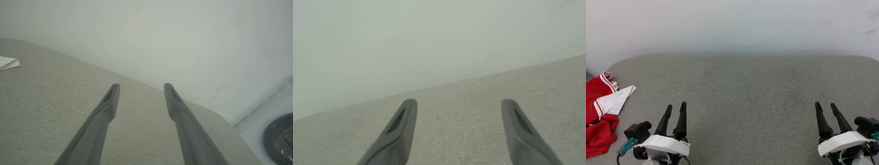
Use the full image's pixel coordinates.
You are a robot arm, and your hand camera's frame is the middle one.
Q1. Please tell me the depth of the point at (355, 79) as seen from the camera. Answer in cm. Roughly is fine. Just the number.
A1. 75

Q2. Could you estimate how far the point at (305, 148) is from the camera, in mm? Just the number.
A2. 457

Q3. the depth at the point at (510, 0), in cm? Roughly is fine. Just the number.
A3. 52

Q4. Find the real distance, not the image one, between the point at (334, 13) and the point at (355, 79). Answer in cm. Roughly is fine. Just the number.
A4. 21

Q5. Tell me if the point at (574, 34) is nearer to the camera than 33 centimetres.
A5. No.

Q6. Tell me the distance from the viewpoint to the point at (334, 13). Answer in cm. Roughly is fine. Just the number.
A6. 64

